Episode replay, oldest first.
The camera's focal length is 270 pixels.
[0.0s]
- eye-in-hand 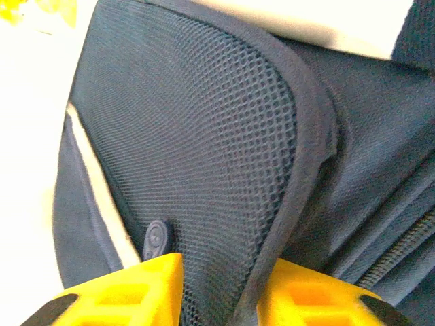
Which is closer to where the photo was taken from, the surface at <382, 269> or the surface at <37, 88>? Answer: the surface at <382, 269>
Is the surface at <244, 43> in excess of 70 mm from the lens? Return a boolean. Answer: true
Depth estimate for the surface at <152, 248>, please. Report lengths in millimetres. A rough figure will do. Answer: about 112 mm
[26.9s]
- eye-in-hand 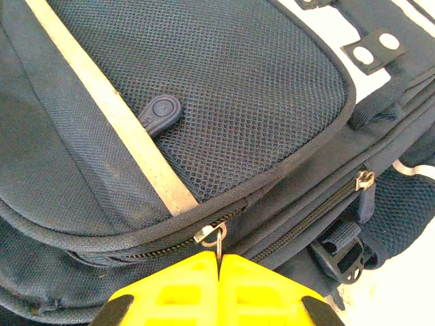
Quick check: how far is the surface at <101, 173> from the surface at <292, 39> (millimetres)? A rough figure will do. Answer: about 109 mm
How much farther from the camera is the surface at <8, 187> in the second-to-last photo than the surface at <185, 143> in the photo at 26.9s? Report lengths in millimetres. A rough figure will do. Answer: 500 mm
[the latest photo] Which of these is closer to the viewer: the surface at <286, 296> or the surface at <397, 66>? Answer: the surface at <286, 296>
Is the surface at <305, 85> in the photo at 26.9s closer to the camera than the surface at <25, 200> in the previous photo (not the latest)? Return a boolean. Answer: true
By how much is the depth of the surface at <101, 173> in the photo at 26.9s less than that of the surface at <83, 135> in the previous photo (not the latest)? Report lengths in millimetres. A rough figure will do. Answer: 93 mm
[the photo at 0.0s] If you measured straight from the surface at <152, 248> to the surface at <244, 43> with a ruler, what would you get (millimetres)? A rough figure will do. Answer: about 87 mm
